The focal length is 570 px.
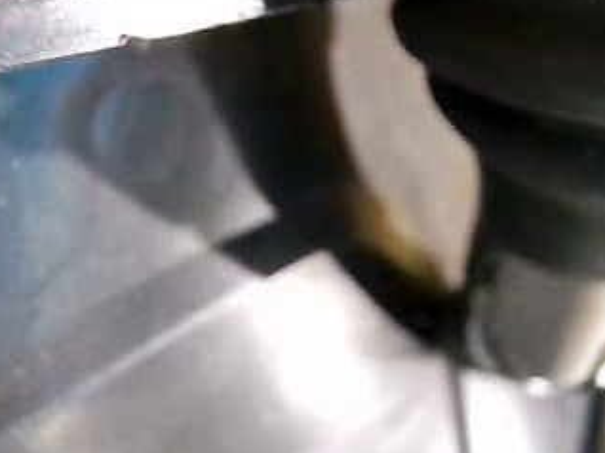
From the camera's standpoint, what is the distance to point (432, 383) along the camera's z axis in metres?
0.120

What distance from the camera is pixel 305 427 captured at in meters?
0.098

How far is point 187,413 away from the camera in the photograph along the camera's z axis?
8.3cm

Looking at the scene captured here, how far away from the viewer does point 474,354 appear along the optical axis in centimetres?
9.9

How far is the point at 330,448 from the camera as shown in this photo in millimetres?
103

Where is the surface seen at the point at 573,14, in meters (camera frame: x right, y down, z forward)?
(0.023, -0.018, 0.053)

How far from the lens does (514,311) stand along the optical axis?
0.084 m

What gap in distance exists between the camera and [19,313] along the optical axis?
2.70 inches

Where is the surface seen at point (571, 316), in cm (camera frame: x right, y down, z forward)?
(3.4, 1.2, 8.1)

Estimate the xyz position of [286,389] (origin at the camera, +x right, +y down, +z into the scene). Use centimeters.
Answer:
(-0.3, 2.7, 9.5)

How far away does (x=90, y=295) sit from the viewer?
0.241 ft

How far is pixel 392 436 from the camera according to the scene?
0.371 ft
